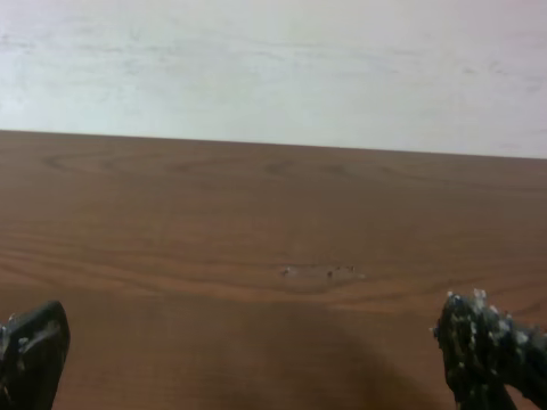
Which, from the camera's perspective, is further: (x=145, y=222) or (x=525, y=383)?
(x=145, y=222)

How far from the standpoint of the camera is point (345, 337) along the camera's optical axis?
0.30 meters

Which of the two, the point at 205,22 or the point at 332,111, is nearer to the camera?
the point at 205,22

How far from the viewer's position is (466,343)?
8.7 cm

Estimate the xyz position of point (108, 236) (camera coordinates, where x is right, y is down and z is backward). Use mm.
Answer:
(-178, 34, -387)

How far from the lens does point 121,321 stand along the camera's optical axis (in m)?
0.29

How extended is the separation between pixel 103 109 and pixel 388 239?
1.542 ft

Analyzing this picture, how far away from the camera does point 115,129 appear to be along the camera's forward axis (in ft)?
1.94

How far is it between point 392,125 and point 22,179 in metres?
0.55

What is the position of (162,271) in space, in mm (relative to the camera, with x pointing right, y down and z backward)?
(-108, 64, -350)

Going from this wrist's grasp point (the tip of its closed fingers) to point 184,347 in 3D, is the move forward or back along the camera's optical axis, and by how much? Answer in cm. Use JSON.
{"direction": "forward", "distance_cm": 18.7}

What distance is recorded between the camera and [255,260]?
0.37 metres

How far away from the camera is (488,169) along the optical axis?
1.939ft

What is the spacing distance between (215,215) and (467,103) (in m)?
0.42

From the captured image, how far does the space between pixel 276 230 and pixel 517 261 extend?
0.26 m

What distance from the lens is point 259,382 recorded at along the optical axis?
264mm

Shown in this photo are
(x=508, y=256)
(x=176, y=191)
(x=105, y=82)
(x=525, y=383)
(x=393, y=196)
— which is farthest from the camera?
(x=105, y=82)

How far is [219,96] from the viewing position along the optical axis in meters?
0.56

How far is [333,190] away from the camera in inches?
19.83

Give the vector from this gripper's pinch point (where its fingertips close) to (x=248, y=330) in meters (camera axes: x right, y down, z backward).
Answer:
(-0.013, 0.068, -0.206)

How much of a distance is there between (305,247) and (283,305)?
8.7 cm

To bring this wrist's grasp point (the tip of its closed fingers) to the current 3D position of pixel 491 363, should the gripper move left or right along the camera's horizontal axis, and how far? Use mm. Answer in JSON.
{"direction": "right", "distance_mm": 52}

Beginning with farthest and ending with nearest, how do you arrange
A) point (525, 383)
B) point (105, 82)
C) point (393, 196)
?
point (105, 82) > point (393, 196) > point (525, 383)

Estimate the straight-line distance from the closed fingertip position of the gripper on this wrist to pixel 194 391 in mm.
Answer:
191

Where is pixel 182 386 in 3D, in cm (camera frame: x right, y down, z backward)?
(-6.4, 12.7, -25.5)

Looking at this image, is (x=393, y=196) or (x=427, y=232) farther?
(x=393, y=196)

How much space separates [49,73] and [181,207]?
330 mm
